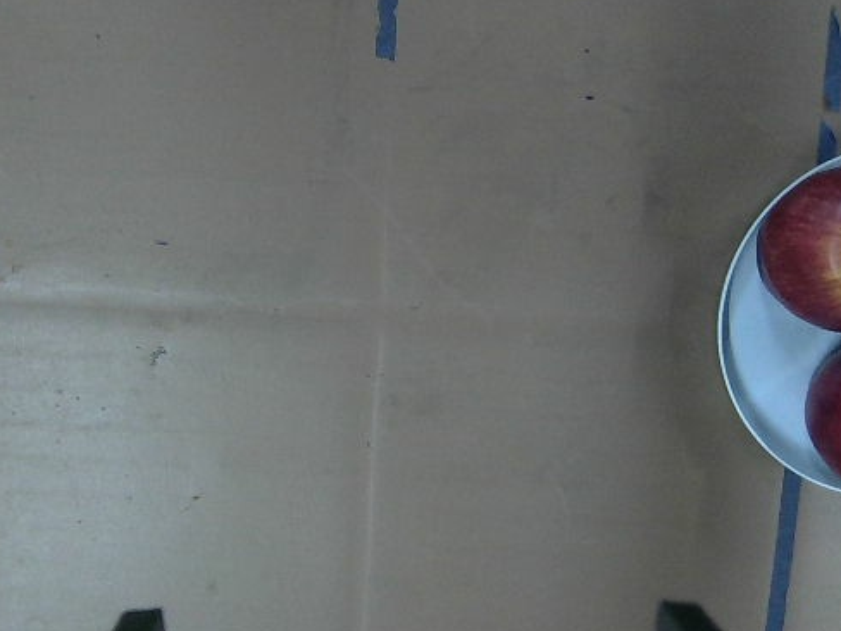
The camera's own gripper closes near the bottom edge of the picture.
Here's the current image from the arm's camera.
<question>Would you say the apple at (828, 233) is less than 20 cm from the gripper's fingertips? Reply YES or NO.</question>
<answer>NO.</answer>
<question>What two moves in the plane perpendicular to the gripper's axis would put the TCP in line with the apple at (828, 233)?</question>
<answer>20.0 cm to the right / 8.4 cm up.</answer>
